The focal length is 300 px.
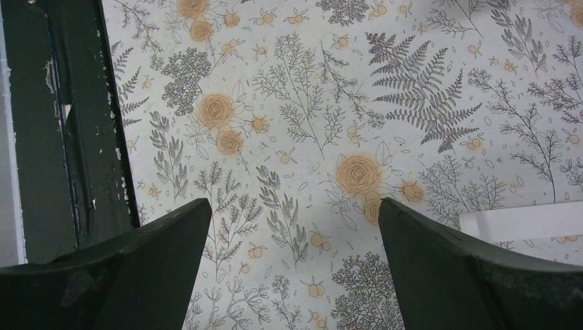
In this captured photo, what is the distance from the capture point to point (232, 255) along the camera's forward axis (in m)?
0.300

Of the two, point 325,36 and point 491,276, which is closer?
point 491,276

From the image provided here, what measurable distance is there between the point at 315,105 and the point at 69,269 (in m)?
0.287

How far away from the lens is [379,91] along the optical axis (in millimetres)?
322

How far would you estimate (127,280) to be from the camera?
79 mm

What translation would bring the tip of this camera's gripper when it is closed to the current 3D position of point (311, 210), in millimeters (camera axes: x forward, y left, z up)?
(153, -18, -25)

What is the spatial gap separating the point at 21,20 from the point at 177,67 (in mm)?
225

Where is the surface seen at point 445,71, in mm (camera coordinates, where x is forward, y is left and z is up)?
(320, -164, 106)

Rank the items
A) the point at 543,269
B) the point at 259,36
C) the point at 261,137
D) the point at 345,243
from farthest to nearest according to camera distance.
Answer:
the point at 259,36
the point at 261,137
the point at 345,243
the point at 543,269

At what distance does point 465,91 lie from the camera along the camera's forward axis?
31.4cm

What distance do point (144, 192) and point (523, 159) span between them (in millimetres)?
395

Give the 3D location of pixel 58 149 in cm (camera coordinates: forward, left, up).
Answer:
(33.7, 27.0, 2.2)

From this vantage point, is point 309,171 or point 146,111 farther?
point 146,111

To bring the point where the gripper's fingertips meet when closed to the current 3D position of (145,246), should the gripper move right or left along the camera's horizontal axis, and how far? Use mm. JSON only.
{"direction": "left", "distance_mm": 44}

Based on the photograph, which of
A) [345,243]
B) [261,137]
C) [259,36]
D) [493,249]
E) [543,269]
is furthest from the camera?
[259,36]

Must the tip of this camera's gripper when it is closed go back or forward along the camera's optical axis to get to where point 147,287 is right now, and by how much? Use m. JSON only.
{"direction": "back", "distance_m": 0.060}

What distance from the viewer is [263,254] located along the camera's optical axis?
0.298 metres

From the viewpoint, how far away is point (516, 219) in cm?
26.5

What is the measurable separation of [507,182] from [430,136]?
3.37 inches

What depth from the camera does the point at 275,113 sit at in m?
0.327

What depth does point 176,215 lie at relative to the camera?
0.117 meters

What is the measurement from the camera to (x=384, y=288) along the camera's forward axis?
0.282 metres

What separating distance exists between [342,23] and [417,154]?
17.3 cm

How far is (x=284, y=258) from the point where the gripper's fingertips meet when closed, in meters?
0.163

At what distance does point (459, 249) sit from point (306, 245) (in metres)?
0.224

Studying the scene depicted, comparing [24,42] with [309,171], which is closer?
[309,171]

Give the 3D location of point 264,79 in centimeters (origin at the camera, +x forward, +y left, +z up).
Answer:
(33.7, 3.4, 10.1)
